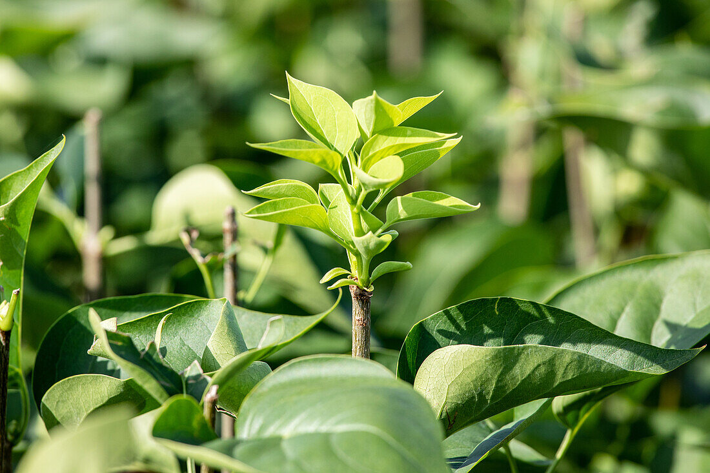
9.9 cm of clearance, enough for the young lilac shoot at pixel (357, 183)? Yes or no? Yes.
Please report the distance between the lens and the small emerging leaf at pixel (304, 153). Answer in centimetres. That's 28.7 cm.
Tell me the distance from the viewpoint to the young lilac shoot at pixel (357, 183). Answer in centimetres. It's roughly 29.9 cm from the lens.
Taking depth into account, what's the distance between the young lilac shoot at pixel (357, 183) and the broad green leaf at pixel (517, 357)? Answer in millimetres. Somewhere around 73 mm.
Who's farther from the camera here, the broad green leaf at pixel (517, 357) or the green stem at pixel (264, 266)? The green stem, it's more distant.
